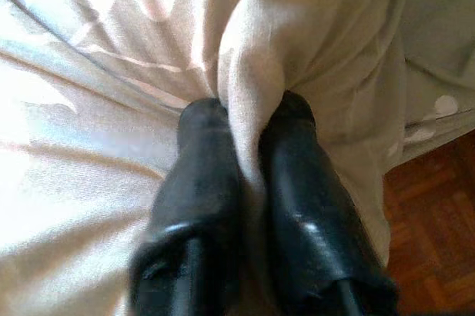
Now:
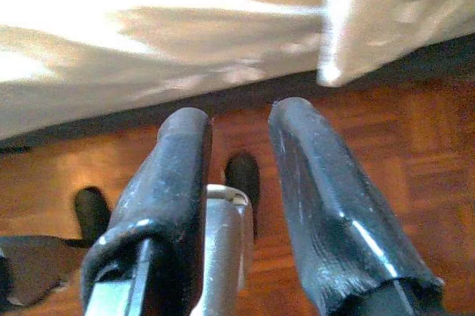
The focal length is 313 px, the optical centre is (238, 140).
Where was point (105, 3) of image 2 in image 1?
out of view
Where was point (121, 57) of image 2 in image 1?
out of view
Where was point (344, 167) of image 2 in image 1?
on the gripper
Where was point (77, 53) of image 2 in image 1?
out of view
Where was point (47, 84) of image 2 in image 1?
out of view
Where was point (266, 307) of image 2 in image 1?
out of view
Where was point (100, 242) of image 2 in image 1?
on the gripper
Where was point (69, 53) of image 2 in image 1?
out of view
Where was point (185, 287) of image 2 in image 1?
on the gripper
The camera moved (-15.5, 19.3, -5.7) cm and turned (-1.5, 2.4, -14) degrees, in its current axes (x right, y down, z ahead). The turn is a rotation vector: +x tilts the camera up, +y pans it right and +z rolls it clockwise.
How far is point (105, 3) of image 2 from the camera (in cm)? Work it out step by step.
Match in image 1: out of view, so can't triangulate
Estimated depth ≈ 24.6 cm
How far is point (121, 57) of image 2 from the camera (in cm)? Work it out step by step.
Match in image 1: out of view, so can't triangulate
Estimated depth ≈ 28.2 cm
